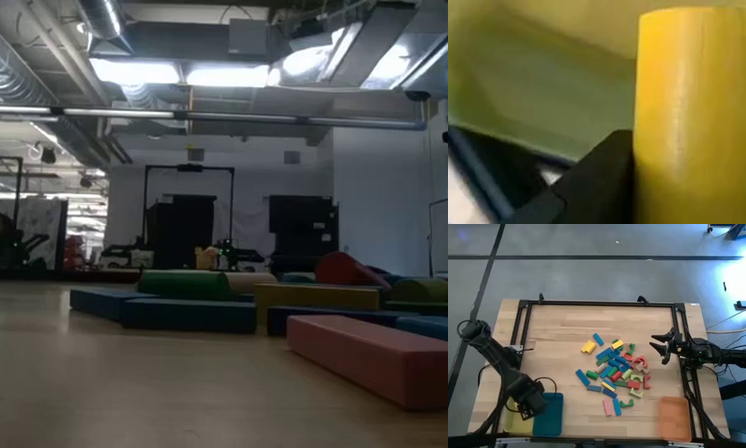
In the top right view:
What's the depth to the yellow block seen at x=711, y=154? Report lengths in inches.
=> ~3.1 inches
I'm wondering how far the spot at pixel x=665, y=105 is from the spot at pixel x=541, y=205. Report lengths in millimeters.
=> ~26 millimeters
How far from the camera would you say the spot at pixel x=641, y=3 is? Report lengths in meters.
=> ~0.223 meters
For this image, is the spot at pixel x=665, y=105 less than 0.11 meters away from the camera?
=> yes
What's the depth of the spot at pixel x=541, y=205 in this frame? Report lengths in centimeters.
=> ~7.1 centimeters
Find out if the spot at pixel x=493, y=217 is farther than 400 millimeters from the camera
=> no
